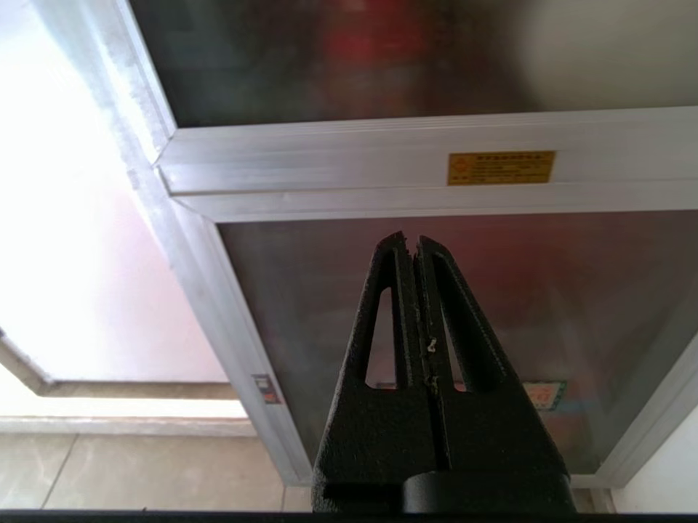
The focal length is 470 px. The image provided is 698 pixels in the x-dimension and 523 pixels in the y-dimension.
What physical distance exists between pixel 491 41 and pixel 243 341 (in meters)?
0.461

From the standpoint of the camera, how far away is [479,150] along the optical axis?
39.1 centimetres

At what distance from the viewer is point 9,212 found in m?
0.792

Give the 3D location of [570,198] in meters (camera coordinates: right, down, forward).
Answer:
(0.199, -0.056, 0.415)

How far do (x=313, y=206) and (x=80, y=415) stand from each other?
3.683ft

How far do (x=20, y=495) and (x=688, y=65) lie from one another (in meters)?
1.543

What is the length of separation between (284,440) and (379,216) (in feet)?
1.758

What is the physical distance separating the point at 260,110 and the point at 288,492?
3.320 feet

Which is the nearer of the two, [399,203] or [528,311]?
[399,203]

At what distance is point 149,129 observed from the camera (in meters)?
0.412

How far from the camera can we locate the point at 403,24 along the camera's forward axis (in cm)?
33.1

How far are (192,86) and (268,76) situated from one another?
0.208ft

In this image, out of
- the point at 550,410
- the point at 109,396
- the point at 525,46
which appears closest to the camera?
the point at 525,46

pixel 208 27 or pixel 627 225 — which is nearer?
pixel 208 27

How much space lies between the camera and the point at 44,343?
1067 mm

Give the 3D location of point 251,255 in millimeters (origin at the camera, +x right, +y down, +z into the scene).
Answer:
(-103, -6, 511)

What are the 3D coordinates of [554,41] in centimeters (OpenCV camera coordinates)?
(14.5, -15.5, 32.7)

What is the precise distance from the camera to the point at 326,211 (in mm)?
455

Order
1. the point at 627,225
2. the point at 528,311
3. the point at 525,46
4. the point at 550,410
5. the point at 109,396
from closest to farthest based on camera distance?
the point at 525,46, the point at 627,225, the point at 528,311, the point at 550,410, the point at 109,396

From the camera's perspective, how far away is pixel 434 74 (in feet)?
1.163

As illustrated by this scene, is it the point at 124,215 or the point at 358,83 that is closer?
the point at 358,83

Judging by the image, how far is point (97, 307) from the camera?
958mm

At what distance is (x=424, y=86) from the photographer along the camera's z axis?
0.362m
